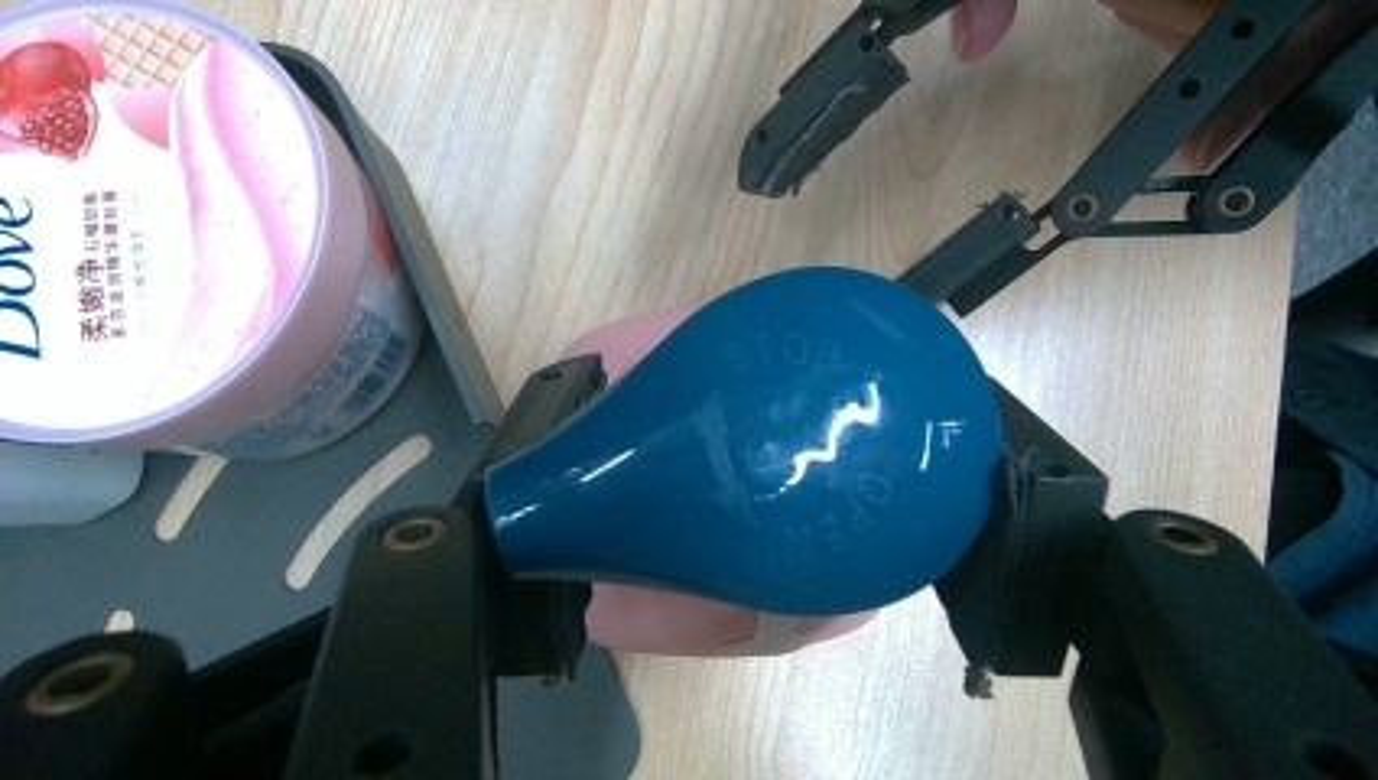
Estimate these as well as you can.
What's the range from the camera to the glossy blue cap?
2.7 inches

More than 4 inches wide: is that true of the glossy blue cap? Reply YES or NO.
NO

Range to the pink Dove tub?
5.5 inches

